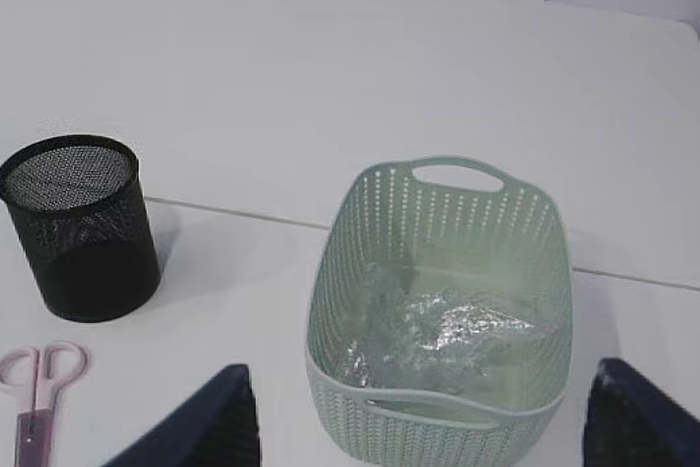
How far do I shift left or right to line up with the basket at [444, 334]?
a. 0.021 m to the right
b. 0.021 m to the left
a
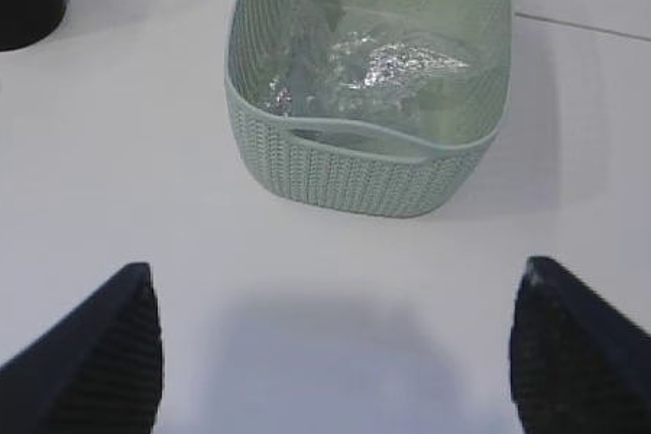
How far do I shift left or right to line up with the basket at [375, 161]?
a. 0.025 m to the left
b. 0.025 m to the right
b
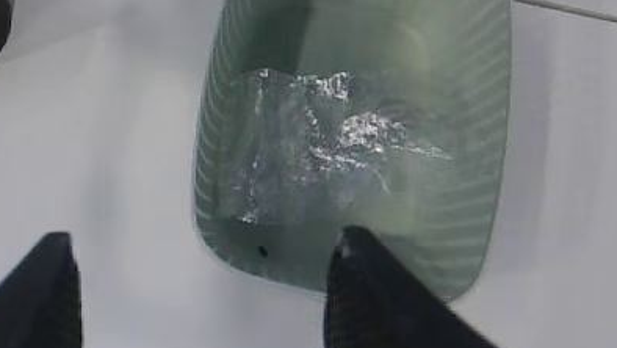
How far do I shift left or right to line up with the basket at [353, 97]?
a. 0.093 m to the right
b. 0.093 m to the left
a
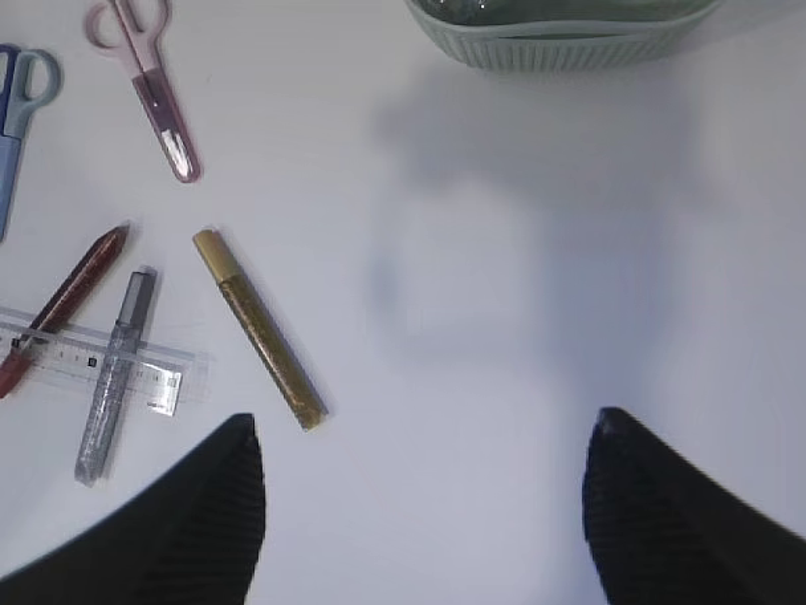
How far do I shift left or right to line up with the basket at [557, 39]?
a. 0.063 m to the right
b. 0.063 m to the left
a
